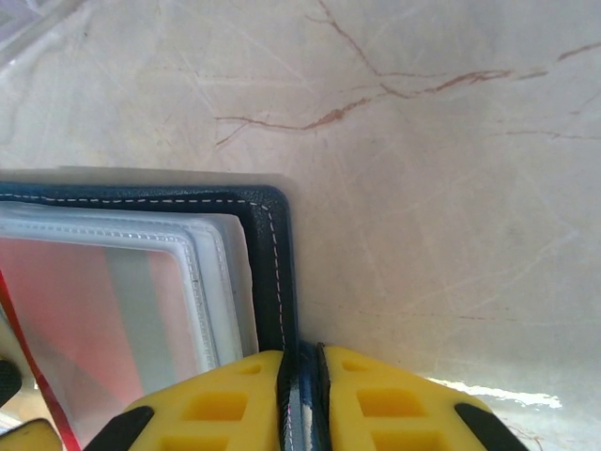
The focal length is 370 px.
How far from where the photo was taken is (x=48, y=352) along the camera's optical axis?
102mm

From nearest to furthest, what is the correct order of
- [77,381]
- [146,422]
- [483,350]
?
1. [146,422]
2. [483,350]
3. [77,381]

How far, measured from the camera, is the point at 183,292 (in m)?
0.082

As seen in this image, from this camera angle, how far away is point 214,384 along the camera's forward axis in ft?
0.232

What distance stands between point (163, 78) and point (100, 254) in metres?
0.042

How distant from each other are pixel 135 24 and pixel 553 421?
123 mm

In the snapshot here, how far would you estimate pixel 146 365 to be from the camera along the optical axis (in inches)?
3.80

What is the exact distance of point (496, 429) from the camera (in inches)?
2.19

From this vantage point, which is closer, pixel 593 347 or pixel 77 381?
pixel 593 347

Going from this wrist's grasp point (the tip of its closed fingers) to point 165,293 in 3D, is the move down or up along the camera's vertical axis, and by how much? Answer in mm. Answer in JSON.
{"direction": "up", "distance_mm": 20}

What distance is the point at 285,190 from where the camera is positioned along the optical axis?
0.076 meters

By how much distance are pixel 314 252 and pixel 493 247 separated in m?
0.036

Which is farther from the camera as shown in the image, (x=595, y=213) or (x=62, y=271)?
(x=62, y=271)

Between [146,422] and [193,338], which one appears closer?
[146,422]

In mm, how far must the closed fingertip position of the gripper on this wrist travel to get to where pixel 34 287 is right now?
71

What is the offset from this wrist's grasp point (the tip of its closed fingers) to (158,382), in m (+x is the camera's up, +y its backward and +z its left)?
(-0.007, -0.006, 0.038)

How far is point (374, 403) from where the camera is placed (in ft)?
0.232

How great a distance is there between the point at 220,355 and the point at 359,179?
0.171 feet

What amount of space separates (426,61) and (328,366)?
0.061 m

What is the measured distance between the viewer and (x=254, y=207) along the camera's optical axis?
0.076m

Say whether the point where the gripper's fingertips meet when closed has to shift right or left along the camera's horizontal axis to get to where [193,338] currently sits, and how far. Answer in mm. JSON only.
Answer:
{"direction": "left", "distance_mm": 26}

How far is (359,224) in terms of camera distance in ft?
0.248

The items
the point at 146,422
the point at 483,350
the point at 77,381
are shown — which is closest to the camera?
the point at 146,422

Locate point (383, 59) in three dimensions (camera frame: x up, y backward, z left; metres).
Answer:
(0.028, -0.062, -0.015)

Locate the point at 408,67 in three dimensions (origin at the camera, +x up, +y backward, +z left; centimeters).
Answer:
(2.7, -6.2, -1.9)

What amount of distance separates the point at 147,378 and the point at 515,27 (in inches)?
4.35

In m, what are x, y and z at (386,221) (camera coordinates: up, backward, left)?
(0.001, -0.074, -0.018)
